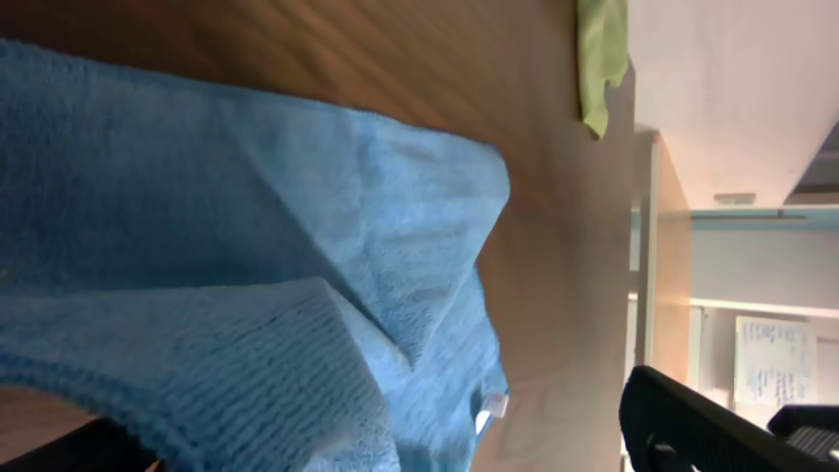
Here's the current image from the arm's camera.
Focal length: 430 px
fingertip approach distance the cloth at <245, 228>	7.4 centimetres
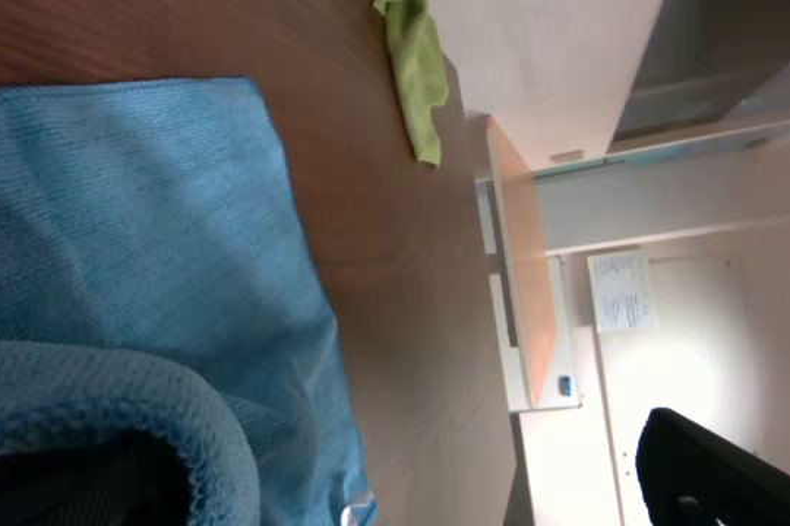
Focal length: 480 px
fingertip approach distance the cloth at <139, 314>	8.7 centimetres
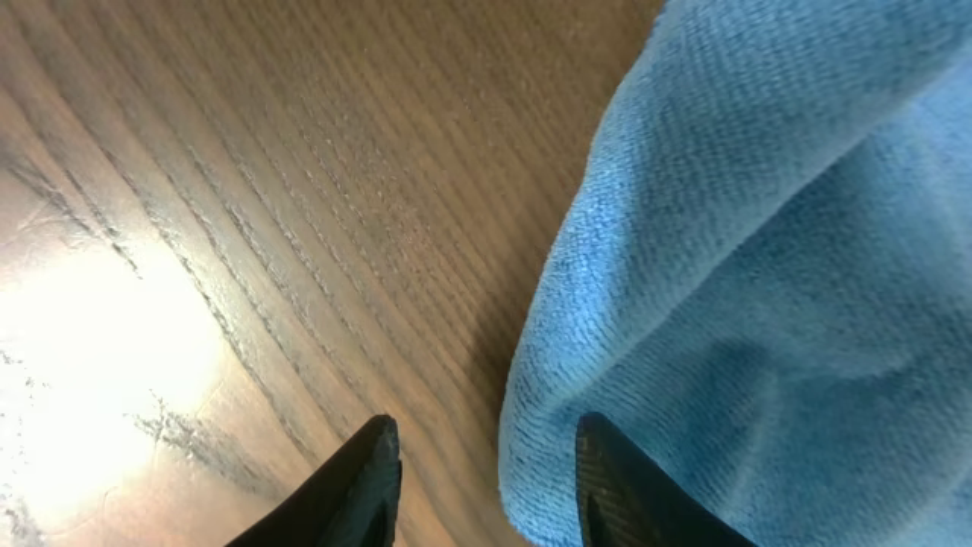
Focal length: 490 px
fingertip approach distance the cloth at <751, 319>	4.8 centimetres
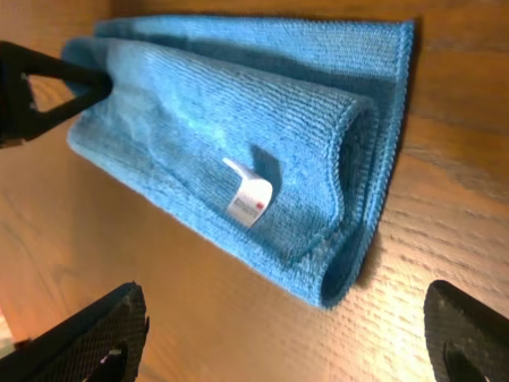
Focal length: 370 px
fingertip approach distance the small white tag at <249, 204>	8.5 centimetres
